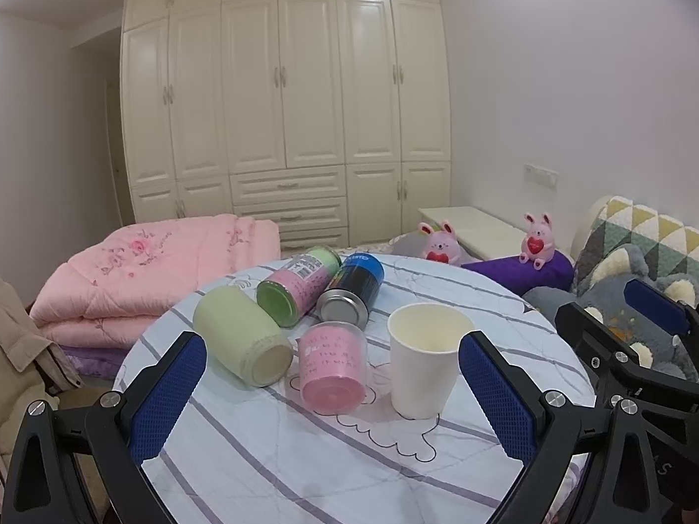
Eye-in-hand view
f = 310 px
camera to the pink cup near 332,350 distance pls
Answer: 9.9 inches
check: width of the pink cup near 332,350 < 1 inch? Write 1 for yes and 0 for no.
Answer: 0
